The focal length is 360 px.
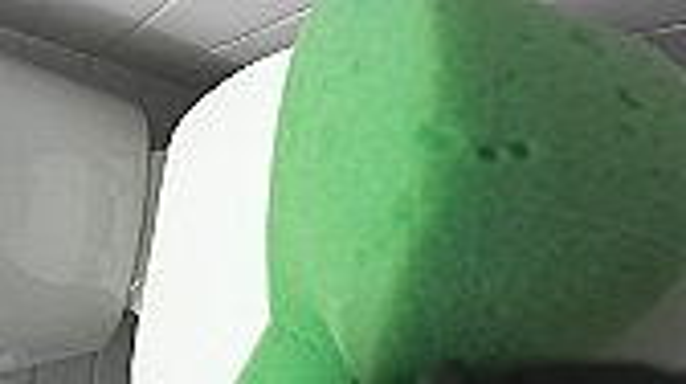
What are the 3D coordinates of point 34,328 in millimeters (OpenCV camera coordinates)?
(-329, 148, 390)

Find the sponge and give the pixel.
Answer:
(459, 194)

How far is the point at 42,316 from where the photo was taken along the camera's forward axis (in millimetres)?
389

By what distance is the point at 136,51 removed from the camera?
47.6 cm

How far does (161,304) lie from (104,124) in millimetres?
242

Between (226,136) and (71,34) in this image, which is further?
(71,34)

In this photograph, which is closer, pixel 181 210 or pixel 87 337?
pixel 181 210

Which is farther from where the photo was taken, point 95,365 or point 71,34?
point 95,365

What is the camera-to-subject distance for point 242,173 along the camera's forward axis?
263 mm

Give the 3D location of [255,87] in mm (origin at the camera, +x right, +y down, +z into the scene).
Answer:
(-55, -75, 250)

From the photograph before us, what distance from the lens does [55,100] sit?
39.1 centimetres

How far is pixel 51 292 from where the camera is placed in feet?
1.266

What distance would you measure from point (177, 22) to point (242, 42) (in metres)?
0.069

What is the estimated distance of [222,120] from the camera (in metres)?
0.272

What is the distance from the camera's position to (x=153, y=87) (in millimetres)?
581

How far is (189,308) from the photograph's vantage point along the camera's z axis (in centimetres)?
28.9

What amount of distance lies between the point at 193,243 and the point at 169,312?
0.065 m

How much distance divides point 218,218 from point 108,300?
0.260m
